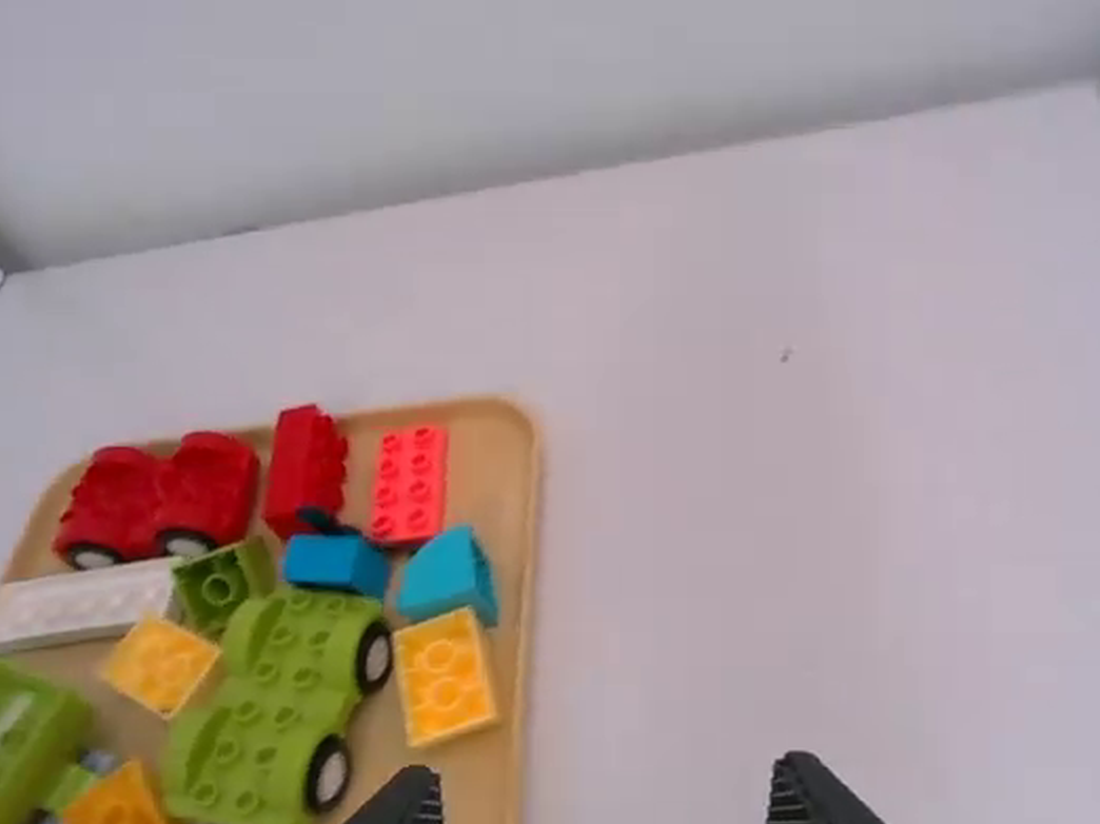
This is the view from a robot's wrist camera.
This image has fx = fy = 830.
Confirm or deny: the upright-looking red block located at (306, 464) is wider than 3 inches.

no

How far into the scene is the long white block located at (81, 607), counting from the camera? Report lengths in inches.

14.6

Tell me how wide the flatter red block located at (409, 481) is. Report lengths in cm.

3.6

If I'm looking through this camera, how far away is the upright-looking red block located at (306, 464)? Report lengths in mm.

367

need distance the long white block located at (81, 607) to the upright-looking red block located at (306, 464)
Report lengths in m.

0.124

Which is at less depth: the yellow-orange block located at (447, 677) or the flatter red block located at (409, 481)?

yellow-orange block

